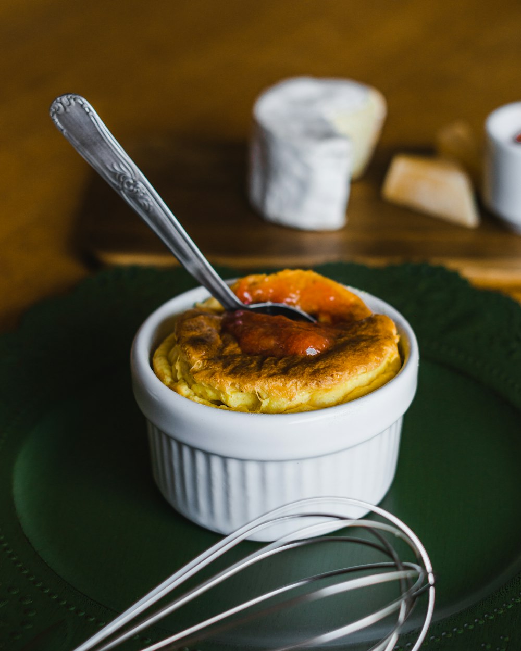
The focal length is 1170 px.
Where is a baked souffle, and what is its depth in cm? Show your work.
Pixel: (280, 348)
Edges: (153, 359), (397, 338)
Size in the image = √((397 − 153)² + (359 − 338)²) = 245 px
Actual size ≈ 8.0 cm
Depth = focal length × actual size / size in the image = 1170 × 8.0 / 245 = 38.2 cm
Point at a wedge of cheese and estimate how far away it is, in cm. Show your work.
Pixel: (432, 188)
Edges: (388, 170), (476, 208)
Size in the image = √((476 − 388)² + (208 − 170)²) = 96 px
Actual size ≈ 5.2 cm
Depth = focal length × actual size / size in the image = 1170 × 5.2 / 96 = 63.4 cm
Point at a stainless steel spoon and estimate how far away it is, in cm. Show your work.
Pixel: (146, 199)
Edges: (54, 101), (308, 320)
Size in the image = √((308 − 54)² + (320 − 101)²) = 335 px
Actual size ≈ 10.8 cm
Depth = focal length × actual size / size in the image = 1170 × 10.8 / 335 = 37.7 cm
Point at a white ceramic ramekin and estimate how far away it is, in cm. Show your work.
Pixel: (268, 444)
Edges: (148, 438), (398, 440)
Size in the image = √((398 − 148)² + (440 − 438)²) = 250 px
Actual size ≈ 8.1 cm
Depth = focal length × actual size / size in the image = 1170 × 8.1 / 250 = 37.9 cm
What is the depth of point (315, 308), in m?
0.41
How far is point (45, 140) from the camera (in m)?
0.73
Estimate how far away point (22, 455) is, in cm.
42.0
